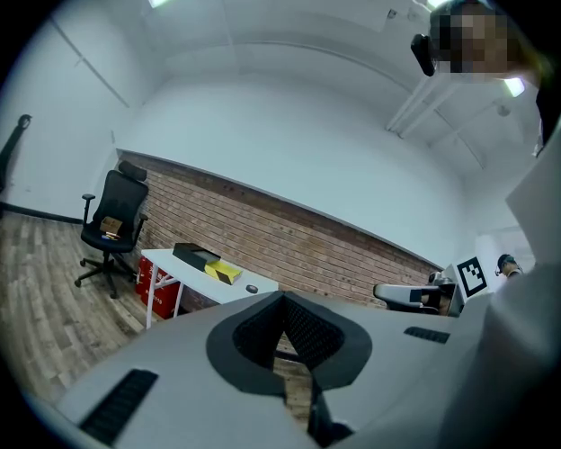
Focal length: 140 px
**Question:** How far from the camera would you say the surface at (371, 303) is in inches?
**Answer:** 42.5 inches

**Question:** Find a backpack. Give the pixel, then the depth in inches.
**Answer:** not in the image

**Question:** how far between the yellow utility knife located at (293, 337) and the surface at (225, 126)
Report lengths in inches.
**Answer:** not found

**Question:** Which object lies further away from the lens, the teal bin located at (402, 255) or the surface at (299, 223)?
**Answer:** can't see any teal bin

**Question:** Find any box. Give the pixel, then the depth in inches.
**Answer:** (192, 252), 28.6 inches

